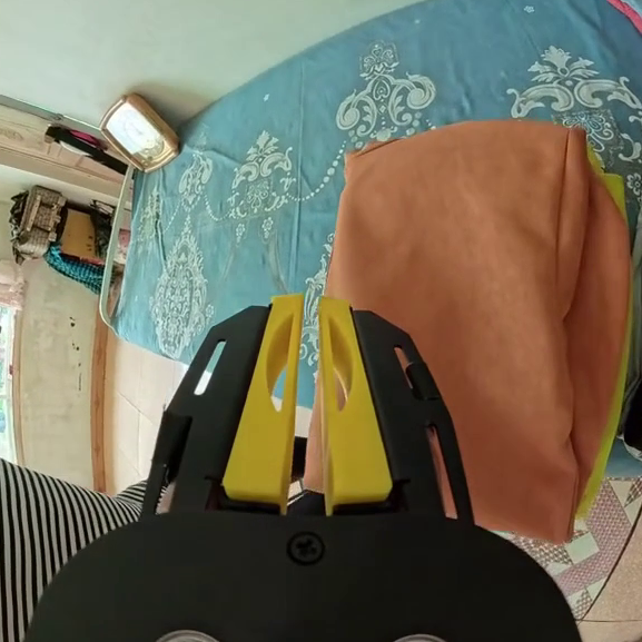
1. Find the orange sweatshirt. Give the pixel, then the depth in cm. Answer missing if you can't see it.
(482, 310), 25 cm
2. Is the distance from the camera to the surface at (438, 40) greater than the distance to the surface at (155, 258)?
nope
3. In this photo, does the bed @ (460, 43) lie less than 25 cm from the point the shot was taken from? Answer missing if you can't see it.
nope
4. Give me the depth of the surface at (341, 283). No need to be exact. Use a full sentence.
The estimated depth of the surface at (341, 283) from the camera is 32 cm.
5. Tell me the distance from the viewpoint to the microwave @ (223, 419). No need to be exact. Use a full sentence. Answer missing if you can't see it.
missing
